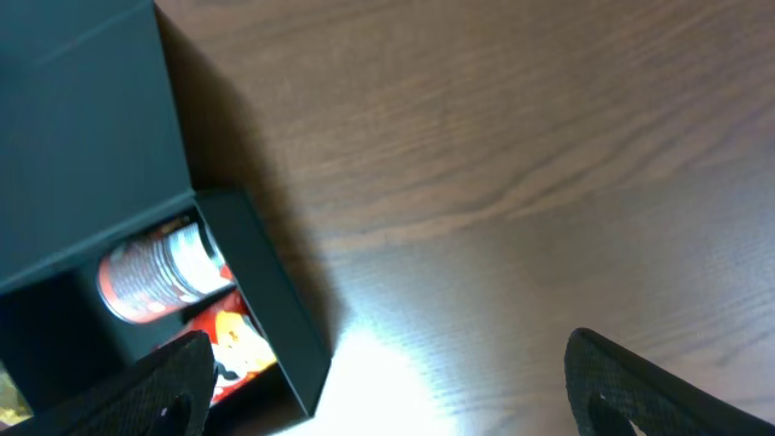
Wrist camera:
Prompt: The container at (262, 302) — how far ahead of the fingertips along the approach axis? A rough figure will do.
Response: around 164 millimetres

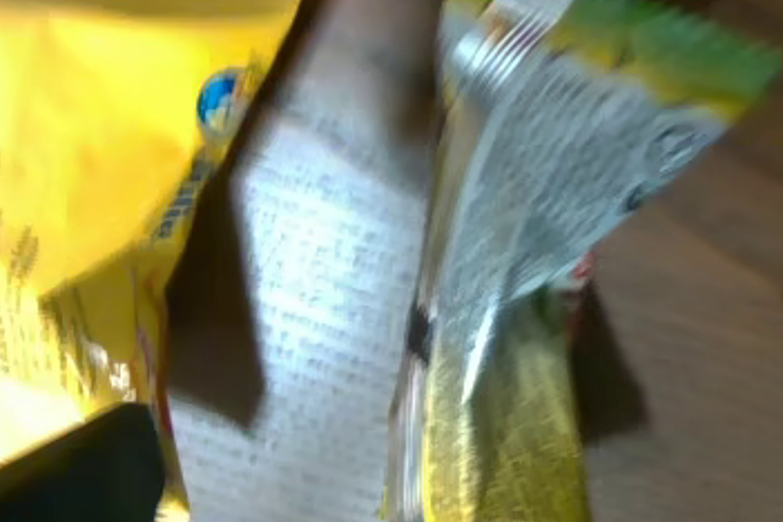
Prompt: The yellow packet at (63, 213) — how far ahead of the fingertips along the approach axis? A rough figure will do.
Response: around 28 millimetres

